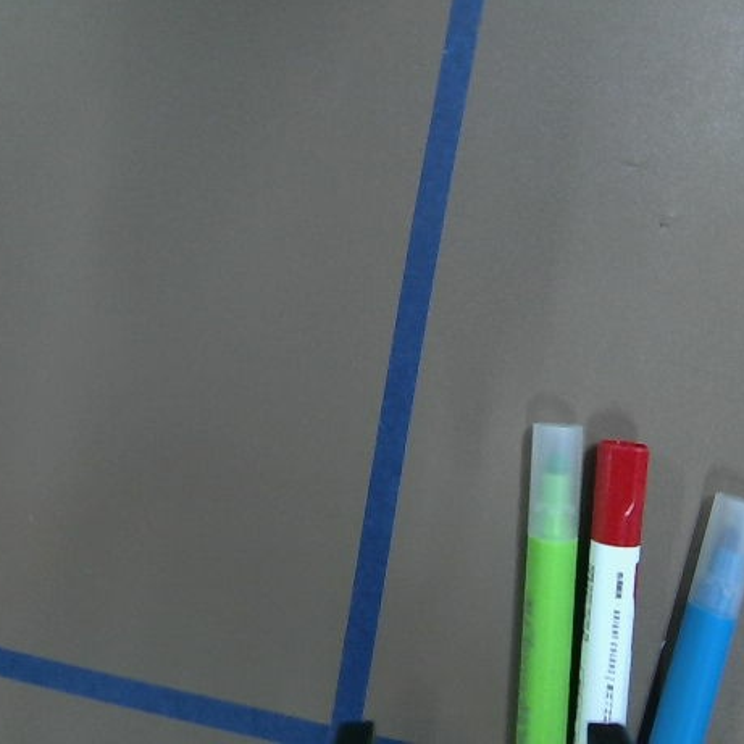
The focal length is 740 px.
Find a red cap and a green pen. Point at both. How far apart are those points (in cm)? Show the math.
Red cap: at (620, 476), depth ≈ 22.8 cm
Green pen: at (555, 465), depth ≈ 23.4 cm
Offset in the image plane ≈ 1.9 cm
Depth offset = 23.4 - 22.8 = 0.6 cm
Distance = √(offset in the image plane² + depth offset²) = √(1.9² + 0.6²) = 2.0 cm
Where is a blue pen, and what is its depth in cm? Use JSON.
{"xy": [735, 518], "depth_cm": 22.6}
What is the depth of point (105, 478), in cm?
25.3
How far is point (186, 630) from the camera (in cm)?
25.1
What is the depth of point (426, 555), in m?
0.24
